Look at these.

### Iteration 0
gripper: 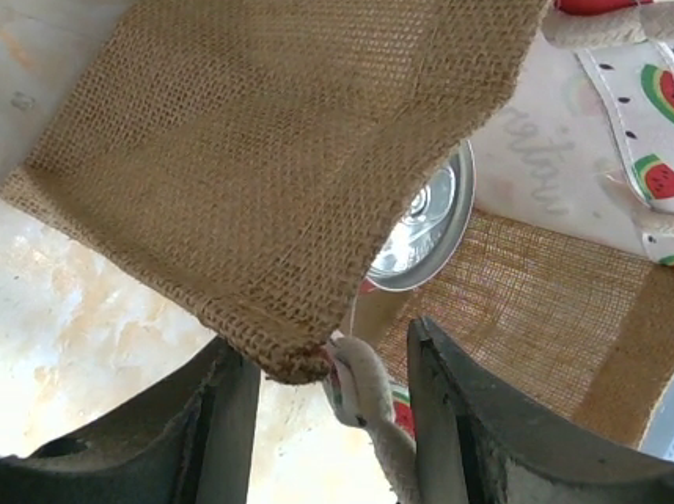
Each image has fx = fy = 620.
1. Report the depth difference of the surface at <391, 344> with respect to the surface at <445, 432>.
0.247 metres
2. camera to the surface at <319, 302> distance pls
0.116 metres

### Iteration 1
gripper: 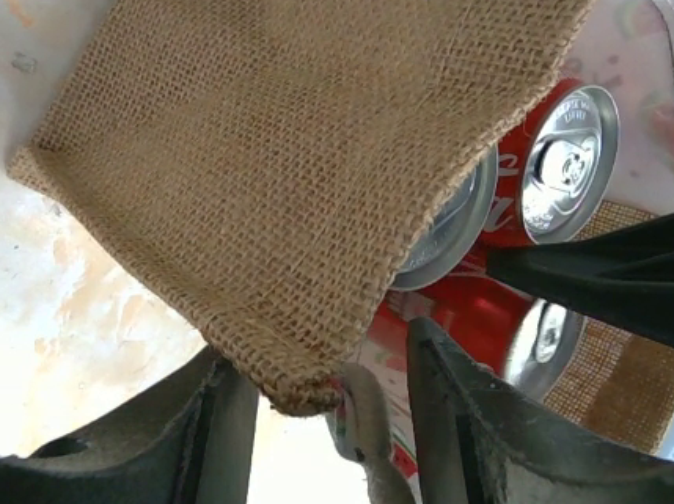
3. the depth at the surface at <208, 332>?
0.115 metres
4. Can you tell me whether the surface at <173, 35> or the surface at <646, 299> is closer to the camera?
The surface at <646, 299>
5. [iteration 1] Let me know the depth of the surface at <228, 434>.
0.107 metres
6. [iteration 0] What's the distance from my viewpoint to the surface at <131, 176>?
0.181 metres
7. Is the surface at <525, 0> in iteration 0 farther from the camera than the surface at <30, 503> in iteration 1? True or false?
True
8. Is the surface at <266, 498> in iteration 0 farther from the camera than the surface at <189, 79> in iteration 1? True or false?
True
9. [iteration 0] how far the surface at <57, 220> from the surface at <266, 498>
0.215 metres
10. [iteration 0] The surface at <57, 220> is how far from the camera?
0.180 metres
